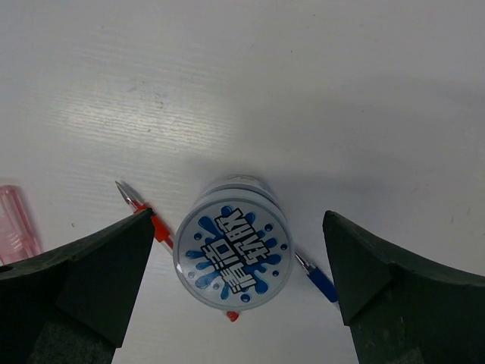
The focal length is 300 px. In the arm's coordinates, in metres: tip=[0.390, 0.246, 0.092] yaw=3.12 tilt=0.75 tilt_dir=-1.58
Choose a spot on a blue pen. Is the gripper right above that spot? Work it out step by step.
Blue pen: at (315, 274)
Spot straight below the gripper: (237, 217)
Offset right in the image: about 0.055 m
Offset up in the image: about -0.062 m
Image right, in the arm's axes = (cos(yaw), sin(yaw)) = (cos(3.12), sin(3.12)) = (-1.000, 0.022)
Image up, in the arm's axes = (-sin(yaw), cos(yaw)) = (-0.022, -1.000)
Move = offset right * image right + offset up * image up = 0.055 * (-1.000, 0.022) + (-0.062) * (-0.022, -1.000) = (-0.054, 0.063) m
Target = tip + move = (0.390, 0.246) + (-0.054, 0.063) = (0.336, 0.309) m
Length of the move = sqrt((-0.054)^2 + 0.063^2) = 0.083 m
Lined up (within 0.02 m)? 0.083 >= 0.02, so no
